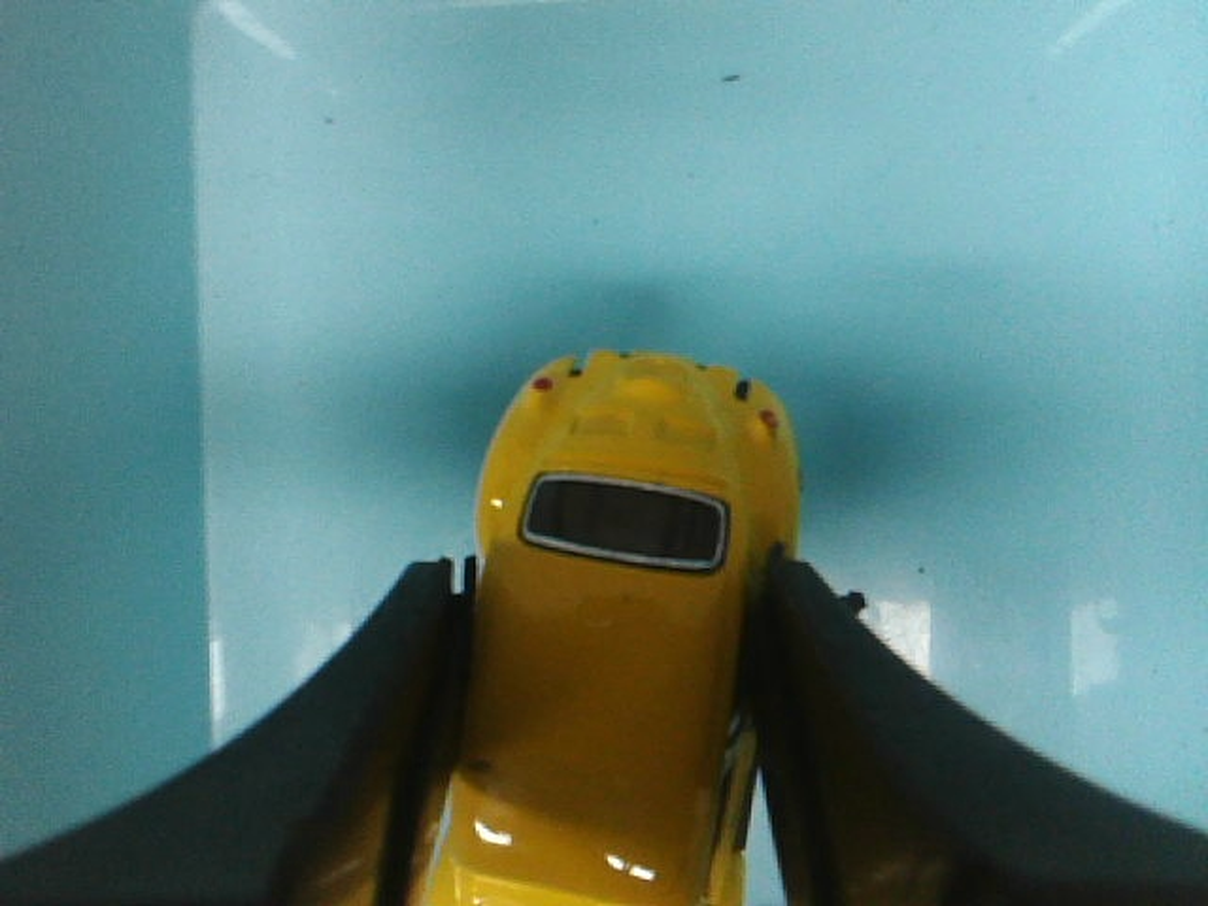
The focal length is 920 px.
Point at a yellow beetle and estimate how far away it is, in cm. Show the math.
Location: (638, 491)
Edges: (476, 619), (736, 658)
Apparent span = sqrt((736 - 476)^2 + (658 - 619)^2) = 263 px
Actual span: about 3.2 cm
Depth = focal length * actual span / apparent span = 920 * 3.2 / 263 = 11.2 cm
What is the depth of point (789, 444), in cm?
13.9
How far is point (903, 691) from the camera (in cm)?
8.5
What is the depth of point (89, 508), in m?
0.17
